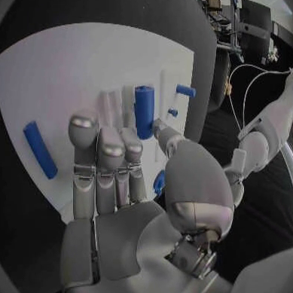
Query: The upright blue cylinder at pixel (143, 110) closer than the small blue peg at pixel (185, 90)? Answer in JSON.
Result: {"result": true}
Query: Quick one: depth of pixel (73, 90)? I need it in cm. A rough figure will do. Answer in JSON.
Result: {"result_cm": 8}
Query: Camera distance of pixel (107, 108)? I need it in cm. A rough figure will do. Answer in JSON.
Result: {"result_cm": 12}
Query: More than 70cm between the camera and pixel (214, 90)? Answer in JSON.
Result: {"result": true}
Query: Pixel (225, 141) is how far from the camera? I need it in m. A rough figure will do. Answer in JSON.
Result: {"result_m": 1.41}
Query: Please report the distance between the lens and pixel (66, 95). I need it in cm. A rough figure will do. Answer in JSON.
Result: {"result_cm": 8}
